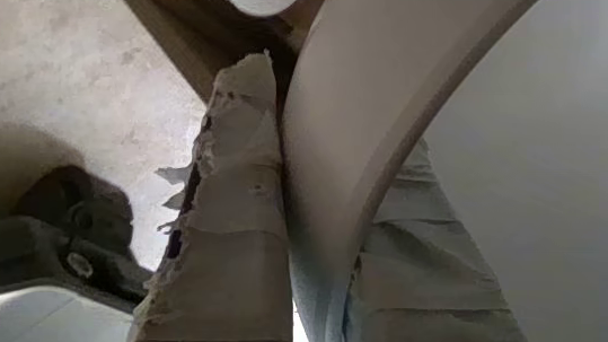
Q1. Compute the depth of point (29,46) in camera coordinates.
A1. ~24.7 in

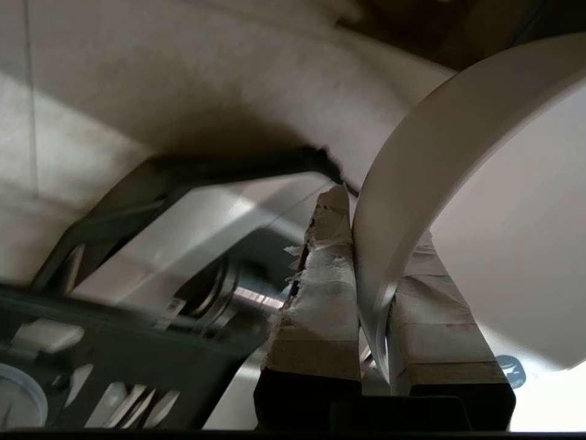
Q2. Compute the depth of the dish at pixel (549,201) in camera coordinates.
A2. ~5.0 in

